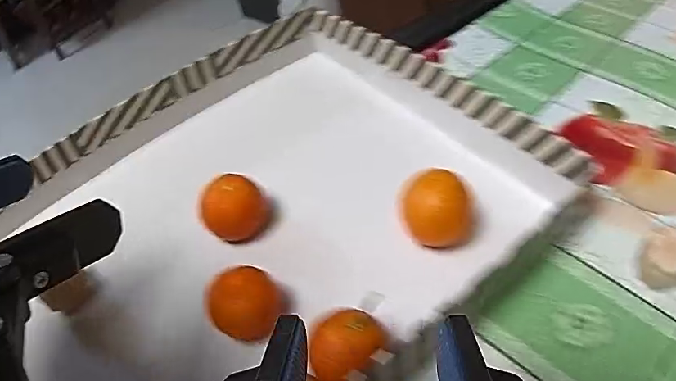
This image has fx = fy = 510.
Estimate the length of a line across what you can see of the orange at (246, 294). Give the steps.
Real span ≈ 3.0 cm
Endpoints: (227, 334), (259, 269)
Span in the image = √((259 - 227)² + (334 - 269)²) = 72 px
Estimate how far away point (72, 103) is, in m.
2.140
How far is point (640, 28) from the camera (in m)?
0.346
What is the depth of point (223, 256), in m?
0.238
